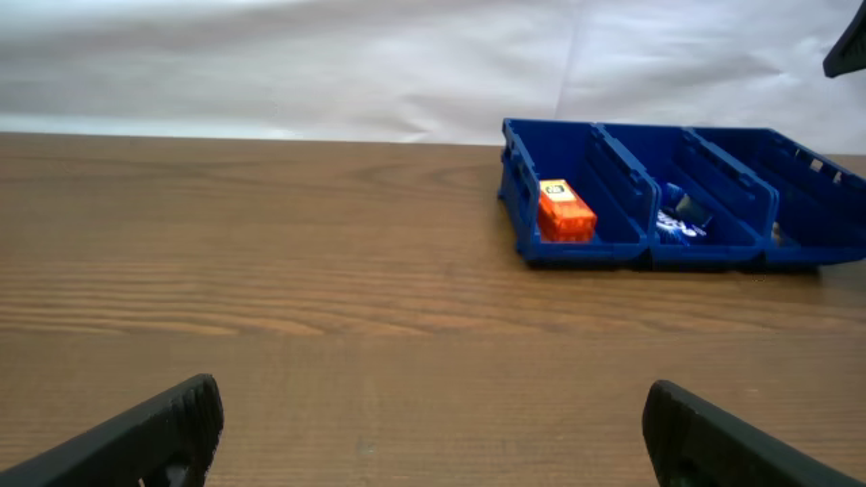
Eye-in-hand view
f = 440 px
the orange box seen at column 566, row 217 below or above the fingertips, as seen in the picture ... above
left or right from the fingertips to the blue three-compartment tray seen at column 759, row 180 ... right
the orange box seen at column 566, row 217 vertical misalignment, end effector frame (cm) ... 7.2 down
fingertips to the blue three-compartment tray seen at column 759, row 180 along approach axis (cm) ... 29.7
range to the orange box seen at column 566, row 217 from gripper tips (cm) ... 30.8
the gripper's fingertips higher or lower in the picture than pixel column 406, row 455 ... higher
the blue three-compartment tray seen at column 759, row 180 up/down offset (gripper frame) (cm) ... 4.1 down
